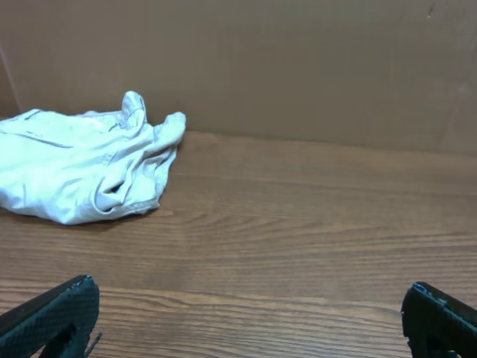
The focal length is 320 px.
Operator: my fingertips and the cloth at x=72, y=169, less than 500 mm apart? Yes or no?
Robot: Yes
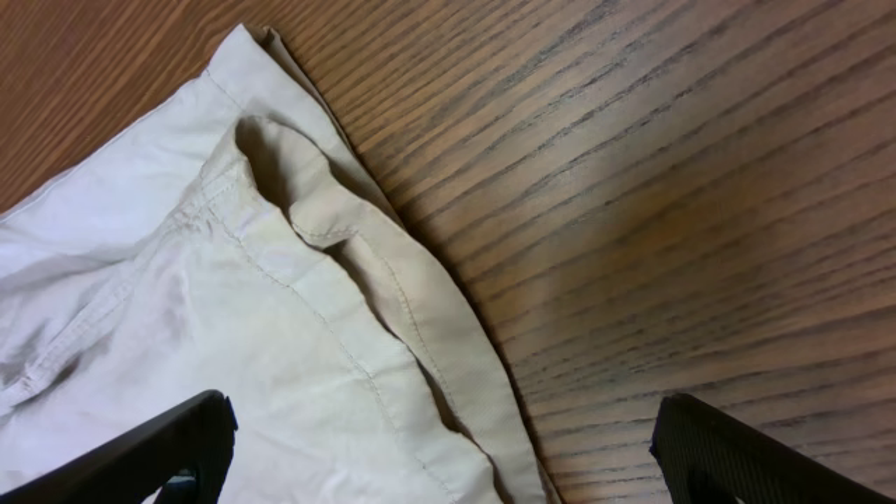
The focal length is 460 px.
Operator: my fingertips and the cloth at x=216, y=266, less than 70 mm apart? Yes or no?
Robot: No
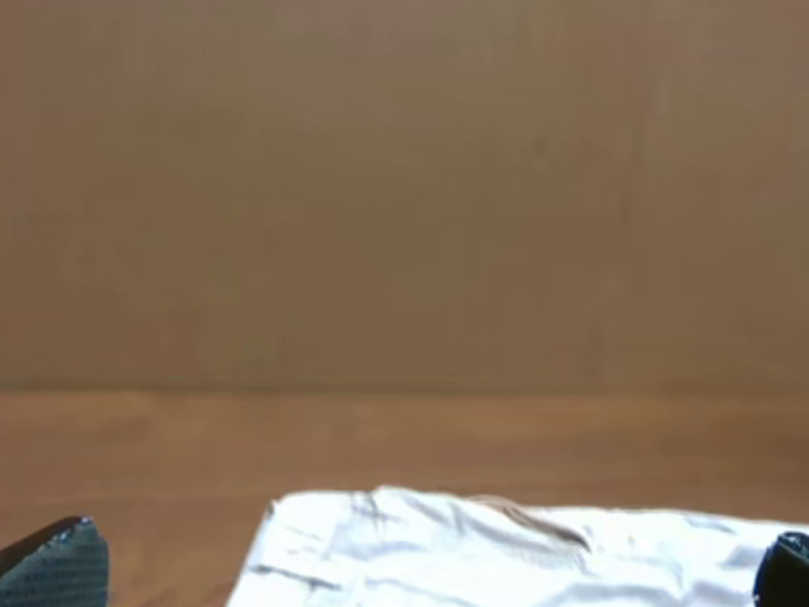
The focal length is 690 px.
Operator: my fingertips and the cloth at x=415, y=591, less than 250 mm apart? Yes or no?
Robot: No
